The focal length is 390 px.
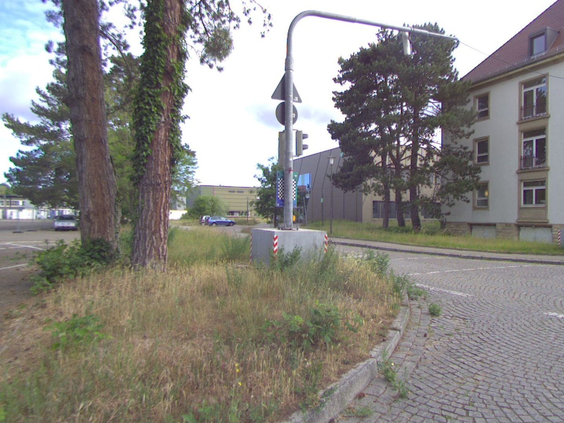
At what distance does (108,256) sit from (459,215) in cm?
3090

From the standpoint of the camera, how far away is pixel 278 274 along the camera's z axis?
7071 millimetres

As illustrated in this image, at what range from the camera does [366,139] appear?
28384mm

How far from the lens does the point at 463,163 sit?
87.8ft

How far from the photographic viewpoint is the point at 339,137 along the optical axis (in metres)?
30.7

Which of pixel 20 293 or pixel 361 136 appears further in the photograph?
pixel 361 136

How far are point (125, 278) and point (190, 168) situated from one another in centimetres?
3149

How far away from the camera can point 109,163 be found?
8094 mm

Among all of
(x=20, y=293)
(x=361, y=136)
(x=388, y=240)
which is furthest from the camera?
(x=361, y=136)

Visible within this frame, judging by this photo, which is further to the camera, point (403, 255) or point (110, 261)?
point (403, 255)

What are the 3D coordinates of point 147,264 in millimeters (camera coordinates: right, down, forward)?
(-2463, 944, 7232)

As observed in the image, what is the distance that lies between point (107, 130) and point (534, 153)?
3087 cm

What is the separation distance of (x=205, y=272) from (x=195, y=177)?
31791 millimetres

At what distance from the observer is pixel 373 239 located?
22.4m

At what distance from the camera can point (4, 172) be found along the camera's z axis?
3748cm

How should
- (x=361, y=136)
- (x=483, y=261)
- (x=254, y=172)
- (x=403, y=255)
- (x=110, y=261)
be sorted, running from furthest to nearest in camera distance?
(x=254, y=172)
(x=361, y=136)
(x=403, y=255)
(x=483, y=261)
(x=110, y=261)

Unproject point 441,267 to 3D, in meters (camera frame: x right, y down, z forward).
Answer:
(4.64, 1.55, 11.11)

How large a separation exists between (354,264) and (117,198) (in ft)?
16.9

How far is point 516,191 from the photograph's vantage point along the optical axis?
2806 cm

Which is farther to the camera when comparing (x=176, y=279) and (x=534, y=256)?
(x=534, y=256)

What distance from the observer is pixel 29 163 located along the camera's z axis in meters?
37.8

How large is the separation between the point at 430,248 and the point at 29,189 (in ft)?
118

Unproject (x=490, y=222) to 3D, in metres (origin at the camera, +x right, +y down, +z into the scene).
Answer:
(16.51, 0.81, 30.11)
